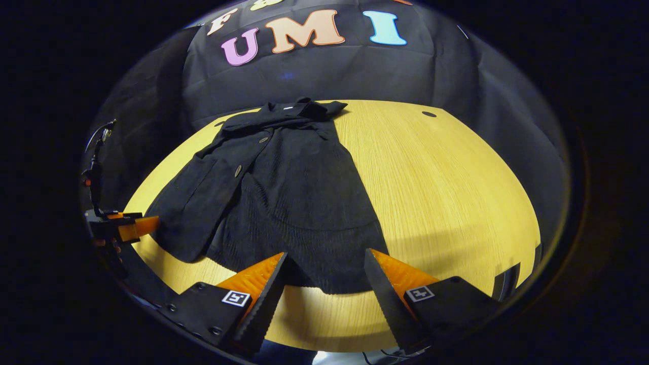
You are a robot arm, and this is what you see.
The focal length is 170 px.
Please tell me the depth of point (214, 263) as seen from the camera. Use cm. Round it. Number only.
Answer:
15
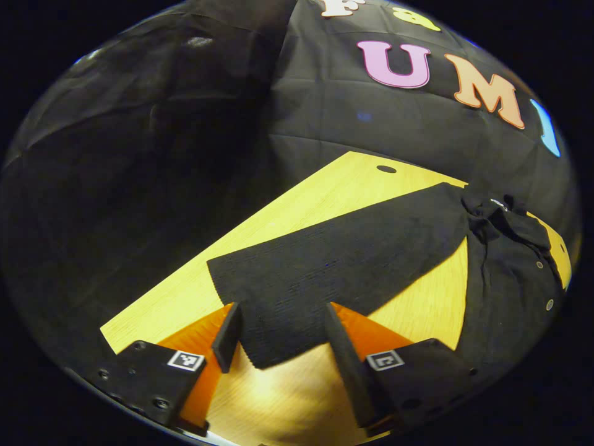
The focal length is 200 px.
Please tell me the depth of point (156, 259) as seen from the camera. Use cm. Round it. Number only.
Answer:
39
